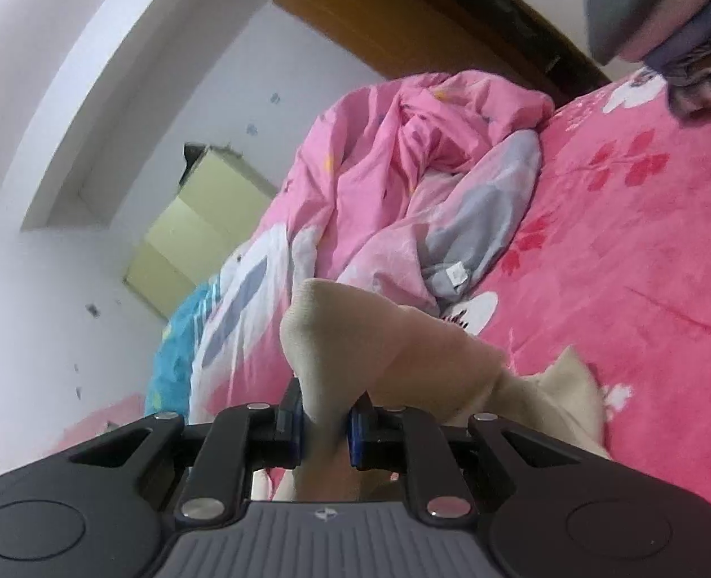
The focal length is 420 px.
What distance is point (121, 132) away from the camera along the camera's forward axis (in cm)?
252.2

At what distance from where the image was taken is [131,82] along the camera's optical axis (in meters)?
2.230

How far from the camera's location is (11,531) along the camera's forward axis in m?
0.034

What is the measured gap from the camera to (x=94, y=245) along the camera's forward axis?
8.100 feet

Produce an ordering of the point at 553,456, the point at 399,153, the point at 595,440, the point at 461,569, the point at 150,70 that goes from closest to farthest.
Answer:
the point at 461,569 < the point at 553,456 < the point at 595,440 < the point at 399,153 < the point at 150,70

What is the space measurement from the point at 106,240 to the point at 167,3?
5.510 feet

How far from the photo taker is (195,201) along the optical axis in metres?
2.307

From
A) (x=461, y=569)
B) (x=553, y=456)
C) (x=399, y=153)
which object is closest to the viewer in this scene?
(x=461, y=569)

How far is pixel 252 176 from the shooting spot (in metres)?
2.380

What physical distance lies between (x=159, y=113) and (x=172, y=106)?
109 mm

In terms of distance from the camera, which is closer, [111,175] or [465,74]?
[465,74]

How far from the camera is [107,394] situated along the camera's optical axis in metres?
1.655

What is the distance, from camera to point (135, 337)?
2118 mm

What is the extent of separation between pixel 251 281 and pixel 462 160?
21.71 inches

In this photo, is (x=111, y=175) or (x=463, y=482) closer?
(x=463, y=482)

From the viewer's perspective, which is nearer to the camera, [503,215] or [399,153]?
[503,215]

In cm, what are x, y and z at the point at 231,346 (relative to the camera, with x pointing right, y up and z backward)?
(-24.1, -11.2, -79.4)

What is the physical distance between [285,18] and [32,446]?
9.111 feet

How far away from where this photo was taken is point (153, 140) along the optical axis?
2.559 metres

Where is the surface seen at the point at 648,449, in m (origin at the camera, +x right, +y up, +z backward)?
(0.151, -0.081, -0.165)

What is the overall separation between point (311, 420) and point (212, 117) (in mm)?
2865

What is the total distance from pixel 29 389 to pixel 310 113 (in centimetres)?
222.4

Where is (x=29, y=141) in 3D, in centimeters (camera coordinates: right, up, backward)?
(-192.7, 88.4, -183.5)
